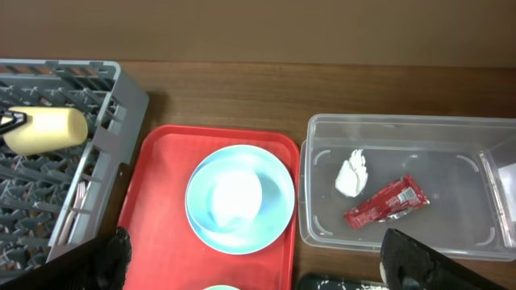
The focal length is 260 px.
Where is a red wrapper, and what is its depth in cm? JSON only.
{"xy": [401, 196], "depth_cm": 41.6}
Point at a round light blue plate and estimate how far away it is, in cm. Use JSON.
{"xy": [247, 240], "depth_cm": 42.4}
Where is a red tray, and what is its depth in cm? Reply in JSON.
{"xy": [176, 263], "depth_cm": 42.5}
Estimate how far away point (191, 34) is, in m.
0.523
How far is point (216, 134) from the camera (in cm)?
50.7
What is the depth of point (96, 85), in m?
0.536
